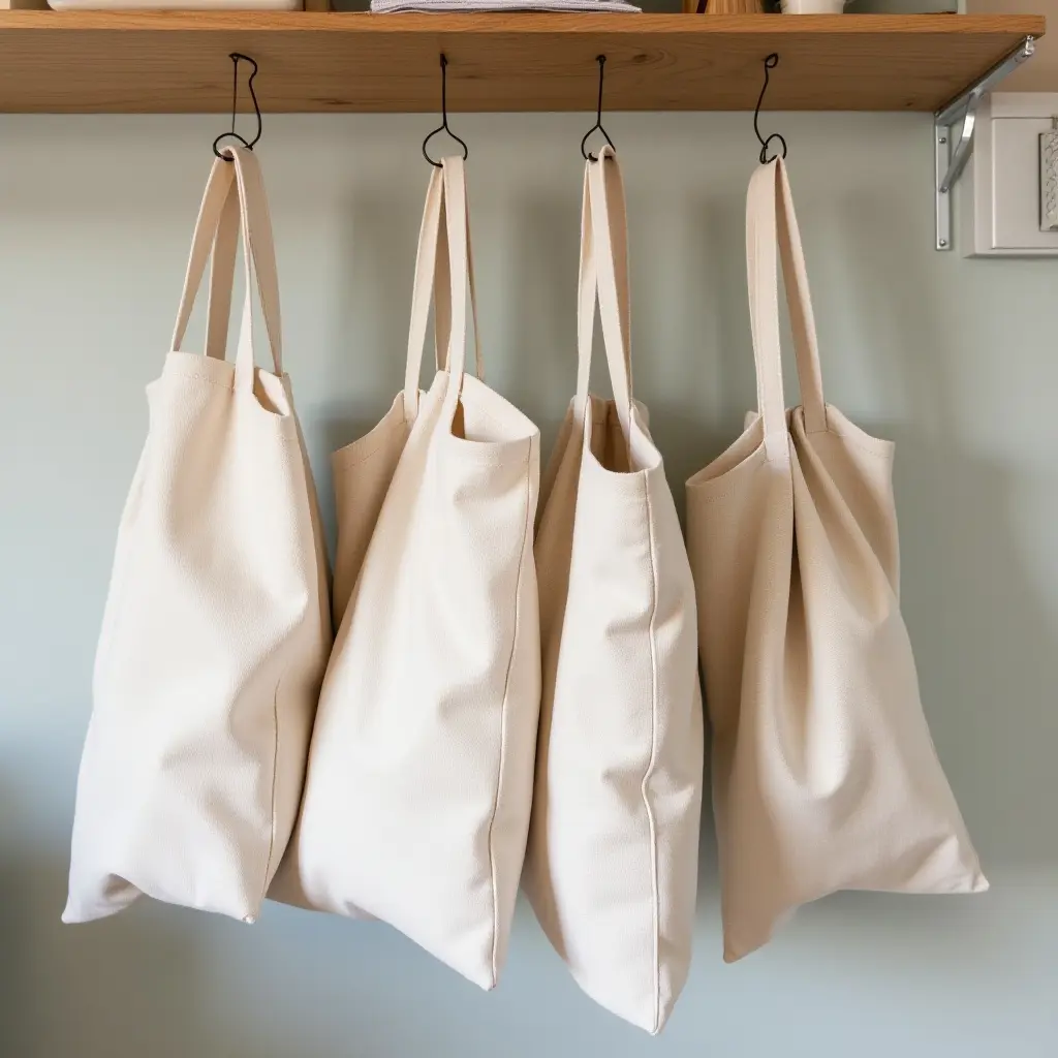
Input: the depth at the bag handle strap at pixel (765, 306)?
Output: 45.3 inches
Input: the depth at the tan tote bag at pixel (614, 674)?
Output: 41.8 inches
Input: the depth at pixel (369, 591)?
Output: 44.7 inches
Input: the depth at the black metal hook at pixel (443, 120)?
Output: 47.4 inches
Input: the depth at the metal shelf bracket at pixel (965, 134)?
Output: 47.8 inches
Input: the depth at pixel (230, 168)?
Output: 45.7 inches
